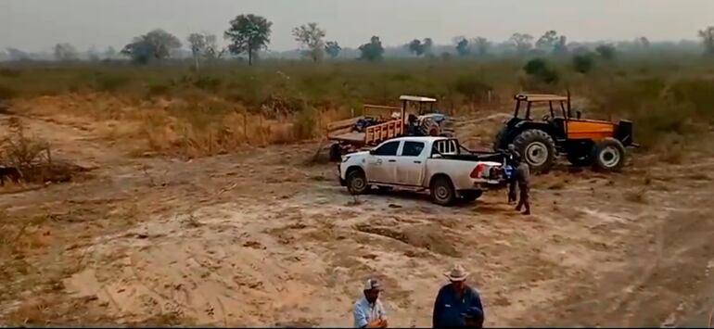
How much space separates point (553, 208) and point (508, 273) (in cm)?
478

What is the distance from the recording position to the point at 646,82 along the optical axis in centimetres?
3394

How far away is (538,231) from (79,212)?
31.3ft

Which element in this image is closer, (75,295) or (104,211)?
(75,295)

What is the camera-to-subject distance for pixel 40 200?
19.7 metres

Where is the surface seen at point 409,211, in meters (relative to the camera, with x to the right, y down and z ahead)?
(1.02, 0.92, 16.23)

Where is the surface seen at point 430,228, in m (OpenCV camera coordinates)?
(1.30, 1.13, 14.72)

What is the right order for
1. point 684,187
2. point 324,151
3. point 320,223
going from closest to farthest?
point 320,223, point 684,187, point 324,151

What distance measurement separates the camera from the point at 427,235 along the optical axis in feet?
46.6

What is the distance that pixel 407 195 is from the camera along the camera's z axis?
1803cm

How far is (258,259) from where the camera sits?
13.0m

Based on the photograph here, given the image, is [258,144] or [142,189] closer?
[142,189]

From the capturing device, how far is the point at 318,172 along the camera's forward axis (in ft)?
73.3

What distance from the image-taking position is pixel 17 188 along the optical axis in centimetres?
2108

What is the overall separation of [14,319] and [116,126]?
75.0ft

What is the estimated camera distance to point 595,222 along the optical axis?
51.6 ft

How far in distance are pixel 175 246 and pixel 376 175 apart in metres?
5.31

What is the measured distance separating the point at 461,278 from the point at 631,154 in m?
19.0

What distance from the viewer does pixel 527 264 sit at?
12.9m

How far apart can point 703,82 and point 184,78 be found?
29.7m

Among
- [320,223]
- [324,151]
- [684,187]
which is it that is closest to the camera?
[320,223]

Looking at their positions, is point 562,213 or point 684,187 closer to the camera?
point 562,213

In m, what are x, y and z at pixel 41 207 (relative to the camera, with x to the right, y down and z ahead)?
(-7.06, 0.95, 18.67)
